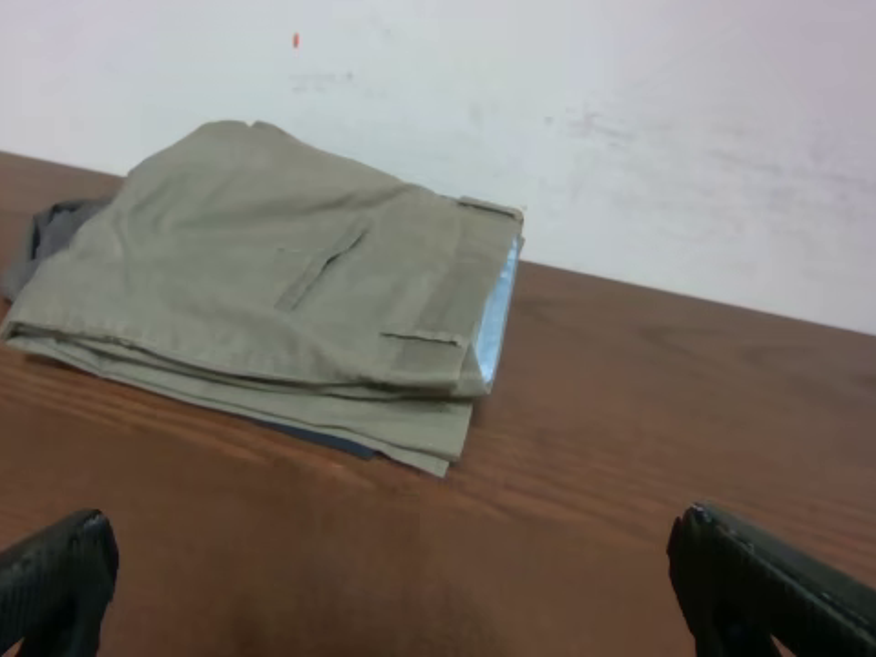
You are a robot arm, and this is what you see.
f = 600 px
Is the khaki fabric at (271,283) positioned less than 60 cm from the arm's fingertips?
yes
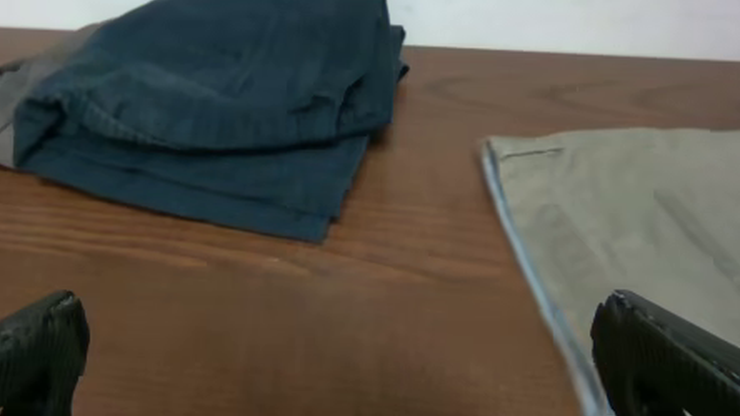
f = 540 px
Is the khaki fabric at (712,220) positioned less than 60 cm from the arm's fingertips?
yes
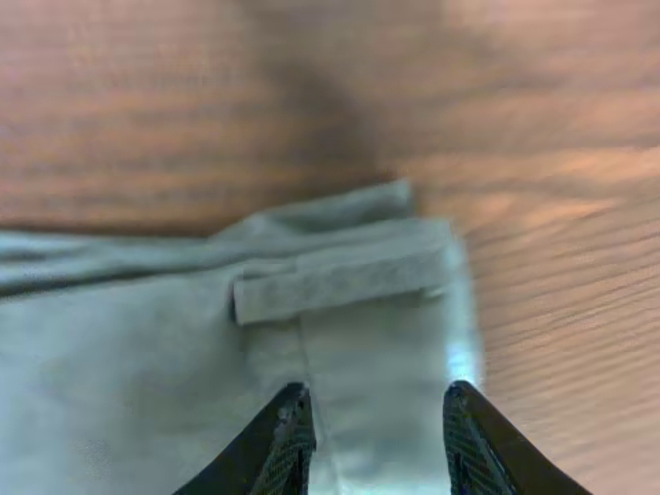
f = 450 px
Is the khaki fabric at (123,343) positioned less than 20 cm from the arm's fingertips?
yes
